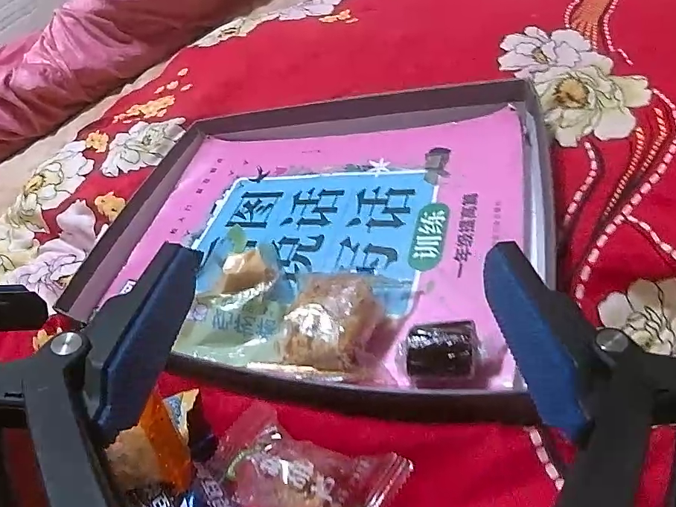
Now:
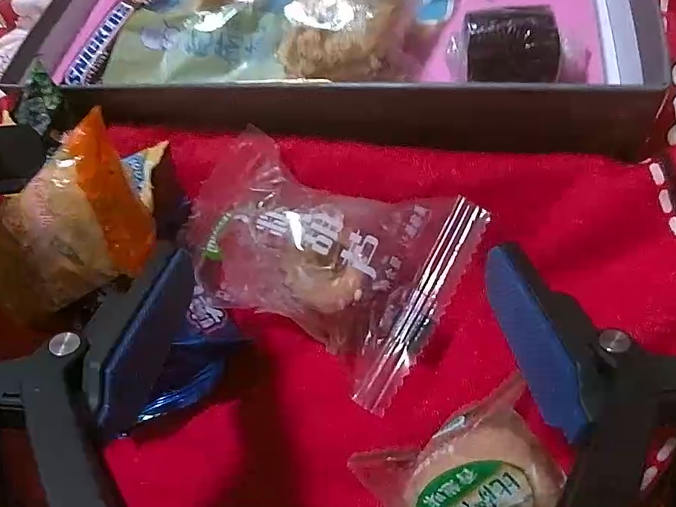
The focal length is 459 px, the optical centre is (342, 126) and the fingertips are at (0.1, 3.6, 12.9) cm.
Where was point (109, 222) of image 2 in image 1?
[160, 452]
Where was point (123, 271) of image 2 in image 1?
[169, 480]
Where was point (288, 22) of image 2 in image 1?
[287, 323]
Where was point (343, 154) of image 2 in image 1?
[321, 419]
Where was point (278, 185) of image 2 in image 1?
[275, 440]
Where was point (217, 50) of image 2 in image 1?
[235, 327]
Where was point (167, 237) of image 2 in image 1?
[199, 460]
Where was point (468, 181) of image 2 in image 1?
[404, 443]
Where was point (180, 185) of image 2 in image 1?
[207, 422]
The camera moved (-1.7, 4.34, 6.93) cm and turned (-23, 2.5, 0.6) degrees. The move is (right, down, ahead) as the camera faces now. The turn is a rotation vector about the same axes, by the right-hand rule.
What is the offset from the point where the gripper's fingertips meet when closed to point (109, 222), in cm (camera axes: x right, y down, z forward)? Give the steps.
In image 1: (160, 452)
Lens distortion: too large to triangulate
Estimated depth ≈ 11.2 cm
Right of the camera ≈ -6.4 cm
Down from the camera ≈ 2.6 cm
Offset = (right, down, depth) - fingertips = (-6.4, 2.6, 11.2) - (0.1, 3.6, 12.9) = (-6.5, -1.0, -1.7) cm
Between the fingers? no
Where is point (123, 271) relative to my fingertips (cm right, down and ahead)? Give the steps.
In image 1: (169, 480)
Lens distortion: too large to triangulate
Estimated depth ≈ 11.6 cm
Right of the camera ≈ -6.3 cm
Down from the camera ≈ 4.1 cm
Offset = (right, down, depth) - fingertips = (-6.3, 4.1, 11.6) - (0.1, 3.6, 12.9) = (-6.4, 0.5, -1.3) cm
Between the fingers? no
